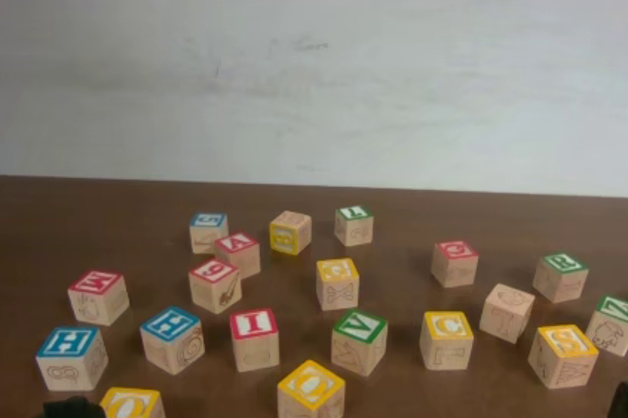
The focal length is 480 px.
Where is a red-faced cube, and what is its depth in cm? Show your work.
Position in the image: (453, 255)
Endpoints: (432, 263), (477, 263)
Span in the image = 477 - 432 = 45 px
True span: about 4.0 cm
Distance = focal length * true span / span in the image = 480 * 4.0 / 45 = 42.7 cm
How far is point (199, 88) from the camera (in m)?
0.58
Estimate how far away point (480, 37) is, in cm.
54.6
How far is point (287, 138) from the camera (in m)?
0.61
